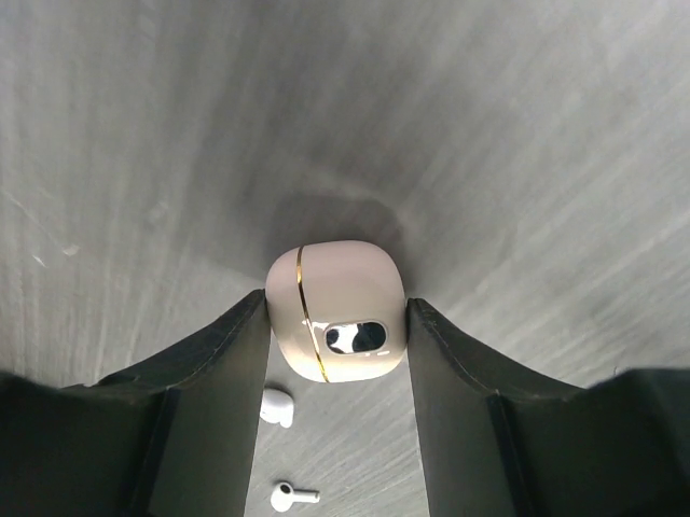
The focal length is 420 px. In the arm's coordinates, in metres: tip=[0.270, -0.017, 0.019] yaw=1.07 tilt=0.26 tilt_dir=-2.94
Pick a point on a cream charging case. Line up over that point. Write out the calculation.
Cream charging case: pixel (334, 293)
Spot straight below the gripper: (338, 308)
Offset right in the picture ≈ 0.001 m
Offset up in the picture ≈ 0.019 m
Picture right, in the arm's axes = (cos(yaw), sin(yaw)) = (cos(1.07), sin(1.07)) = (0.480, 0.877)
Picture up, in the arm's axes = (-sin(yaw), cos(yaw)) = (-0.877, 0.480)
Move = offset right × picture right + offset up × picture up = 0.001 × (0.480, 0.877) + 0.019 × (-0.877, 0.480) = (-0.016, 0.010) m
New position = tip + move = (0.270, -0.017) + (-0.016, 0.010) = (0.254, -0.007) m
Distance to move = √((-0.016)² + 0.010²) = 0.019 m
Lined up before the move (within 0.02 m)? 0.019 < 0.02, so yes
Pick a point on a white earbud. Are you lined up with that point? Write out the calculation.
White earbud: pixel (276, 403)
Spot straight below the gripper: (338, 308)
Offset right in the picture ≈ -0.031 m
Offset up in the picture ≈ -0.071 m
Picture right, in the arm's axes = (cos(yaw), sin(yaw)) = (cos(1.07), sin(1.07)) = (0.480, 0.877)
Picture up, in the arm's axes = (-sin(yaw), cos(yaw)) = (-0.877, 0.480)
Move = offset right × picture right + offset up × picture up = -0.031 × (0.480, 0.877) + (-0.071) × (-0.877, 0.480) = (0.047, -0.061) m
New position = tip + move = (0.270, -0.017) + (0.047, -0.061) = (0.317, -0.078) m
Distance to move = √(0.047² + (-0.061)²) = 0.077 m
Lined up (within 0.02 m)? 0.077 ≥ 0.02, so no
